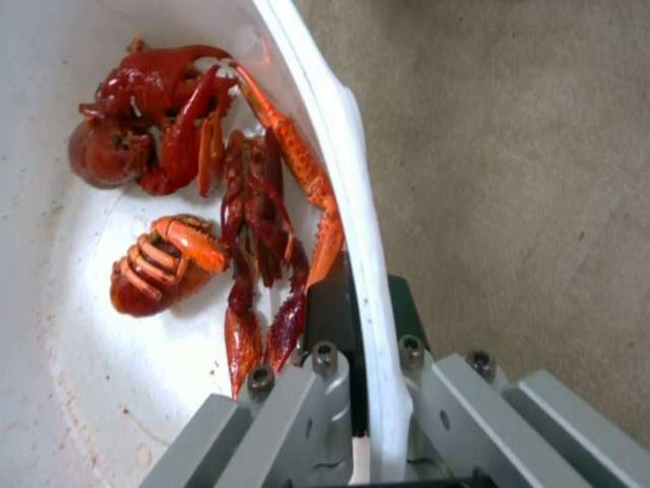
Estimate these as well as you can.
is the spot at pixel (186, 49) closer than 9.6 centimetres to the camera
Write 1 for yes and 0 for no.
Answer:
0
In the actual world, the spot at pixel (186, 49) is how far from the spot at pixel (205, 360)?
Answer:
Straight line: 133 millimetres.
